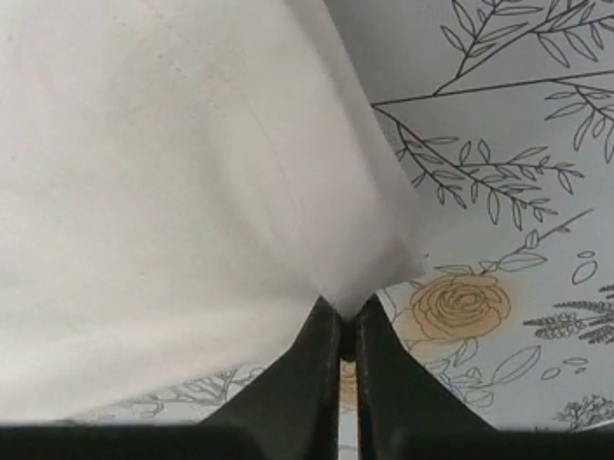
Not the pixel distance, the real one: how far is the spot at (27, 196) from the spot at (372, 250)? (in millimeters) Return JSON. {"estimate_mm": 84}
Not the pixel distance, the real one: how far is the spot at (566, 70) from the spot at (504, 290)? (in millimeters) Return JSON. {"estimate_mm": 65}
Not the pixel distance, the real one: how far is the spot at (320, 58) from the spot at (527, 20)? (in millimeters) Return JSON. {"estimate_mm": 41}
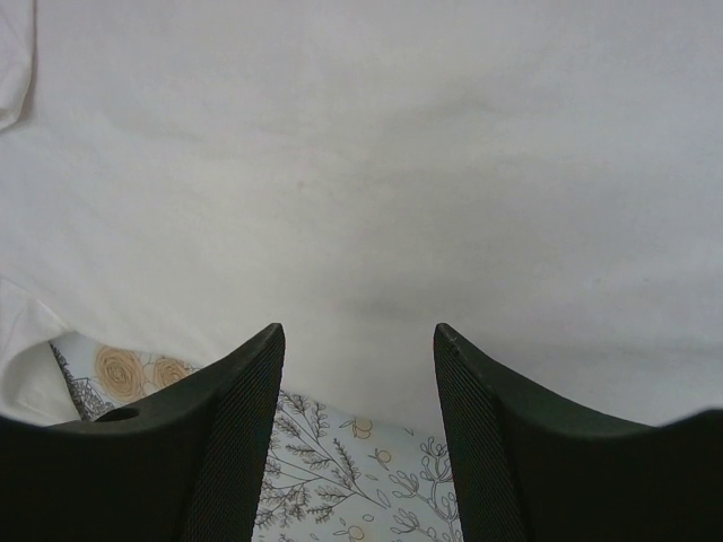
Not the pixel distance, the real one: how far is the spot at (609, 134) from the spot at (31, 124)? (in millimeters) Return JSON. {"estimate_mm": 298}
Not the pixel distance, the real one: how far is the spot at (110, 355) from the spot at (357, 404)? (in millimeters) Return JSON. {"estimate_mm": 164}
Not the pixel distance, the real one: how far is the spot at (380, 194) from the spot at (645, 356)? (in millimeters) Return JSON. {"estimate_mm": 127}
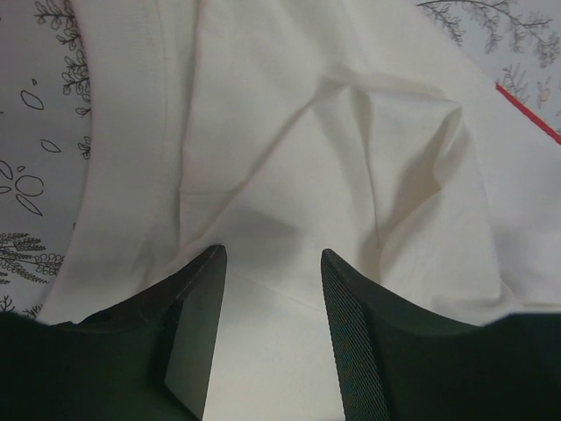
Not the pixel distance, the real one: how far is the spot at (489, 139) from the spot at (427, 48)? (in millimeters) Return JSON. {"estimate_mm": 79}
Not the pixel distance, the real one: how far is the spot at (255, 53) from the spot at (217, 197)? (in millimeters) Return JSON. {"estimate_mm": 59}
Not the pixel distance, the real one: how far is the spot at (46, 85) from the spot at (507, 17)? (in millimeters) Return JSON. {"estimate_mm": 210}
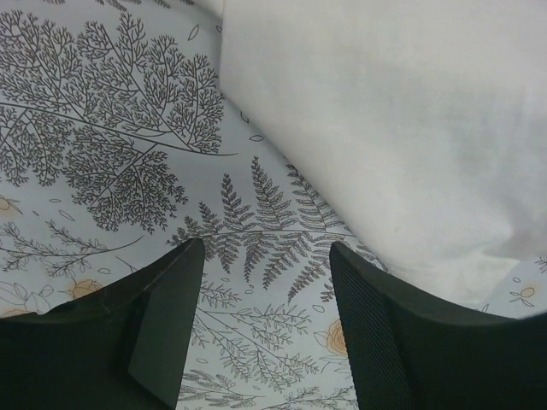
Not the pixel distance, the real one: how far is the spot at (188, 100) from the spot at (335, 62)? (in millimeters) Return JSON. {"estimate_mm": 70}
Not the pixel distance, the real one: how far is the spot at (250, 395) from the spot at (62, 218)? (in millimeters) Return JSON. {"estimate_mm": 178}
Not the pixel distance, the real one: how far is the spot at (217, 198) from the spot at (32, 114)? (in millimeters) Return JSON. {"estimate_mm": 96}
